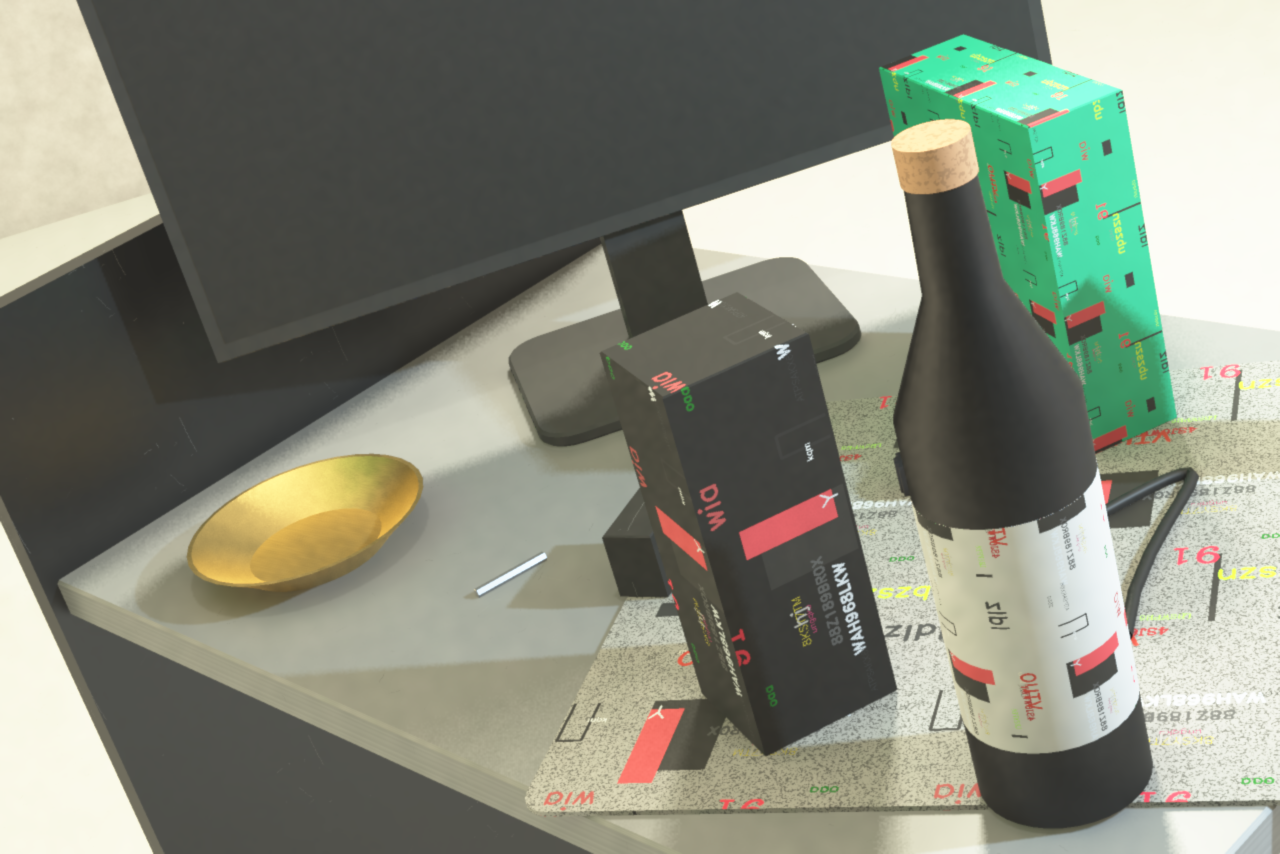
When the spot at pixel 607,35 and the spot at pixel 751,643 are compared by camera distance, the farther is the spot at pixel 607,35.
When the plate seen at 306,523 and the box seen at 1057,214 are compared by camera distance, the farther is the plate.
When the monitor seen at 500,151 and the spot at pixel 920,216 are compared by camera distance, the farther is the monitor seen at 500,151.
